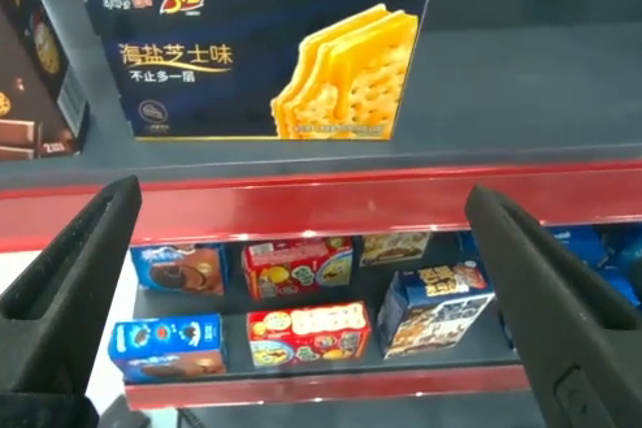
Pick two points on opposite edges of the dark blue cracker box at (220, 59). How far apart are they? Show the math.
Actual size: about 14.8 cm
Opposite edges: (108, 59), (411, 59)
Size in the image = 411 - 108 = 303 px
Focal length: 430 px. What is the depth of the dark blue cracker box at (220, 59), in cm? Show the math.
Distance from the camera = focal length * actual size / size in the image = 430 * 14.8 / 303 = 21.0 cm
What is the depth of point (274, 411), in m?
0.864
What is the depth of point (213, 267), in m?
0.574
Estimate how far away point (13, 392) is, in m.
0.068
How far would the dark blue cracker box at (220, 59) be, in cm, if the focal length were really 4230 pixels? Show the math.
Distance from the camera = focal length * actual size / size in the image = 4230 * 14.8 / 303 = 206.6 cm
